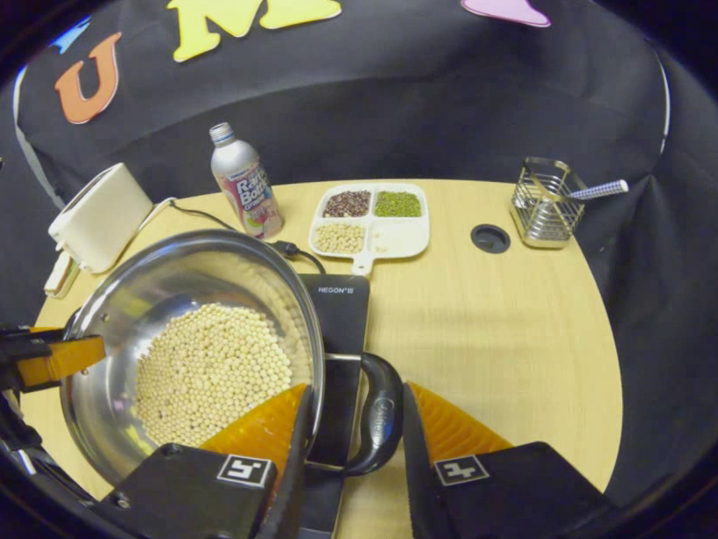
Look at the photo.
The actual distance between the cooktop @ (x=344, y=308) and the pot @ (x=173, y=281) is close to 0.170 m.
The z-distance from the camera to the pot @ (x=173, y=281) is 0.230 m.
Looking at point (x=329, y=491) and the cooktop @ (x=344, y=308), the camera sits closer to point (x=329, y=491).
